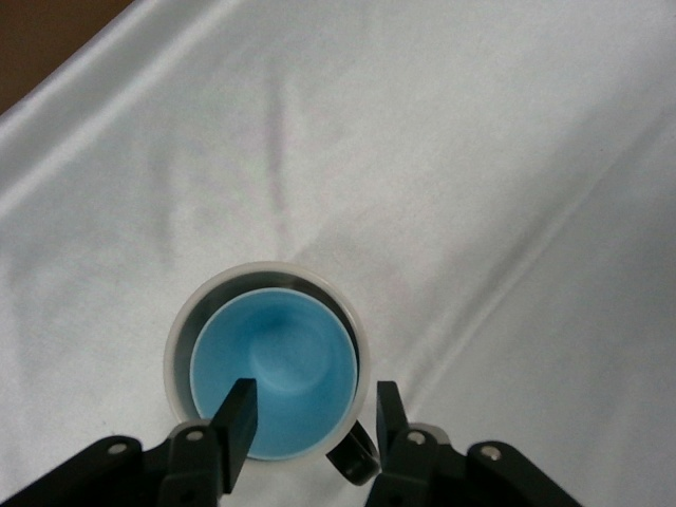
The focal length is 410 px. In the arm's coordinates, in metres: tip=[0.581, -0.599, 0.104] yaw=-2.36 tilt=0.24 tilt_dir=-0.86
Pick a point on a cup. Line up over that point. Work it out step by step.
Cup: at (275, 364)
Where the gripper would land: (322, 384)
Gap right in the picture ≈ -0.030 m
Gap up in the picture ≈ 0.010 m
Picture right, in the arm's axes = (cos(yaw), sin(yaw)) = (cos(-2.36), sin(-2.36)) = (-0.710, -0.704)
Picture up, in the arm's axes = (-sin(yaw), cos(yaw)) = (0.704, -0.710)
Move = gap right * picture right + gap up * picture up = -0.030 * (-0.710, -0.704) + 0.010 * (0.704, -0.710) = (0.028, 0.014) m
Goal = tip + move = (0.581, -0.599) + (0.028, 0.014) = (0.609, -0.585) m
Distance to move = sqrt(0.028^2 + 0.014^2) = 0.031 m
Lined up to begin with (within 0.02 m)? 0.031 >= 0.02, so no
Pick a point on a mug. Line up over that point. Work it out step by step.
Mug: at (177, 338)
Where the gripper would land: (322, 384)
Gap right in the picture ≈ -0.063 m
Gap up in the picture ≈ 0.030 m
Picture right, in the arm's axes = (cos(yaw), sin(yaw)) = (cos(-2.36), sin(-2.36)) = (-0.710, -0.704)
Picture up, in the arm's axes = (-sin(yaw), cos(yaw)) = (0.704, -0.710)
Move = gap right * picture right + gap up * picture up = -0.063 * (-0.710, -0.704) + 0.030 * (0.704, -0.710) = (0.066, 0.023) m
Goal = tip + move = (0.581, -0.599) + (0.066, 0.023) = (0.647, -0.576) m
Distance to move = sqrt(0.066^2 + 0.023^2) = 0.070 m
Lined up to begin with (within 0.02 m)? 0.070 >= 0.02, so no
